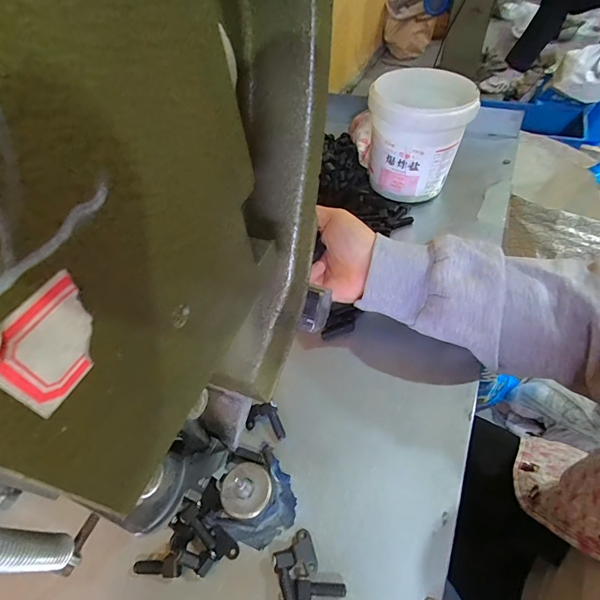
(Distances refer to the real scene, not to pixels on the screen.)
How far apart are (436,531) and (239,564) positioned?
0.487 ft

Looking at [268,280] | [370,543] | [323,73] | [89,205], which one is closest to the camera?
[89,205]

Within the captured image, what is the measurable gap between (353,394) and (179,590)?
20.1 centimetres

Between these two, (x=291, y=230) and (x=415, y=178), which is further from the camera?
(x=415, y=178)

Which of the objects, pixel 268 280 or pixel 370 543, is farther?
pixel 370 543

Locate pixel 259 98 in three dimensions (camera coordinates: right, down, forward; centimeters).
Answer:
(-1.5, -7.7, 14.5)

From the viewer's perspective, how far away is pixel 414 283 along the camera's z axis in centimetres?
33.5

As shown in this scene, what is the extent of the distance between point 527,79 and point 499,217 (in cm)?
235.1

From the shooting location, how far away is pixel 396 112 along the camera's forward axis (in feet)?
1.370

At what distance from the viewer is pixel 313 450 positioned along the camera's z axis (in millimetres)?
326

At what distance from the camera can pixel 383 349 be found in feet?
1.364

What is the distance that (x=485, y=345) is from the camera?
321 mm

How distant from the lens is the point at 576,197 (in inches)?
32.81

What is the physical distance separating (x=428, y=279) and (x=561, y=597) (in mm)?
267

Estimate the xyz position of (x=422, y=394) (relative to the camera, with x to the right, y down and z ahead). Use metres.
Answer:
(0.114, 0.088, 0.352)

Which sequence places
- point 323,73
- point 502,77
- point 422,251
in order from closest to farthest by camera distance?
1. point 323,73
2. point 422,251
3. point 502,77

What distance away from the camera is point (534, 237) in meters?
0.633

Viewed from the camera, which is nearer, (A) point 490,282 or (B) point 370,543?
(B) point 370,543

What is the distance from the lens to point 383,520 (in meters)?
0.294

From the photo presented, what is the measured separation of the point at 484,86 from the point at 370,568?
2.690 meters

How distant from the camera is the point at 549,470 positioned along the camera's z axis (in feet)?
1.413

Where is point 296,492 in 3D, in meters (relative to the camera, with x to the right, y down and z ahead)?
(-0.003, 0.155, 0.305)

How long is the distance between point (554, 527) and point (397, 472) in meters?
0.124
